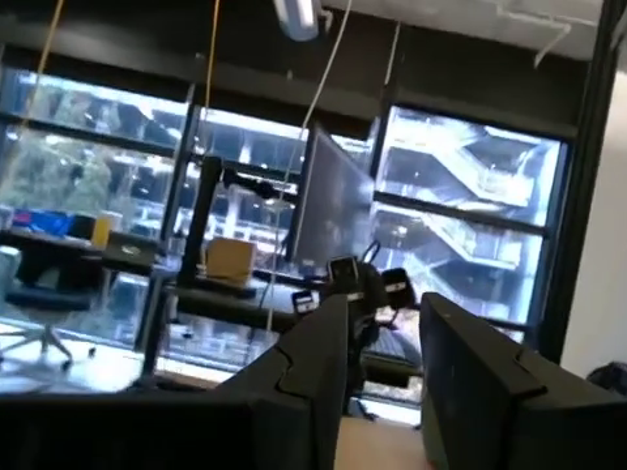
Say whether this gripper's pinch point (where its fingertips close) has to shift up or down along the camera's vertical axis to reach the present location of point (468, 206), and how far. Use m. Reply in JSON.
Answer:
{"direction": "up", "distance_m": 0.248}

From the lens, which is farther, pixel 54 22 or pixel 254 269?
pixel 54 22

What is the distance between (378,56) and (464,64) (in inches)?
26.99

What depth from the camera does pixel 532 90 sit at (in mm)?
3212

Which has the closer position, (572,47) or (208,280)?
(208,280)

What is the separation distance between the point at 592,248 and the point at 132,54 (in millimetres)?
3807

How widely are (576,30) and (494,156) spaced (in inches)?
40.36

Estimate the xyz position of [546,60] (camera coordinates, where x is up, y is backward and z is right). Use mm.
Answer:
(1381, -3201, 1844)

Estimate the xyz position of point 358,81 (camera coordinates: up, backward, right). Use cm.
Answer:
(122.0, -335.2, 36.3)

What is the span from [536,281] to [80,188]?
12.249 feet

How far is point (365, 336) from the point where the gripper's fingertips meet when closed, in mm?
626

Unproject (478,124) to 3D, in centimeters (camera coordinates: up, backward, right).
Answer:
(89.0, -331.4, 133.3)

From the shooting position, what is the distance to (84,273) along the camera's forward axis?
122.70 inches

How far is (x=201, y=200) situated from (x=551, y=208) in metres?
3.05

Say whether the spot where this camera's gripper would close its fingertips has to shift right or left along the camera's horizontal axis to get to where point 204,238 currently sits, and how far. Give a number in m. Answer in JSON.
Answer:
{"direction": "left", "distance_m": 0.335}

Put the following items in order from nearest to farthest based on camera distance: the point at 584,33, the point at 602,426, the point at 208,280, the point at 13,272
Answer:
the point at 602,426
the point at 208,280
the point at 584,33
the point at 13,272

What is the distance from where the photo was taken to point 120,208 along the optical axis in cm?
347.2

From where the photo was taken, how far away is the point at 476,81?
3.26 m

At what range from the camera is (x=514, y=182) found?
3.30m

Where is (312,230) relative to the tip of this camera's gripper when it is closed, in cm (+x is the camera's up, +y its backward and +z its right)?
(3.2, -105.0, -1.8)

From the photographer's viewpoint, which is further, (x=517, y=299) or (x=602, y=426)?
(x=517, y=299)

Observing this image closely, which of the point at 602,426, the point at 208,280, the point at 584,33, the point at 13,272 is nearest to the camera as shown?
the point at 602,426

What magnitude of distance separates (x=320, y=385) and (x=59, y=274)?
3542mm

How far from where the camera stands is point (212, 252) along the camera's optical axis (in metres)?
1.35

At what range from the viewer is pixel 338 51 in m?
3.36

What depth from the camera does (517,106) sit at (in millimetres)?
3224

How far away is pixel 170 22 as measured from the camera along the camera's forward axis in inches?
133.24
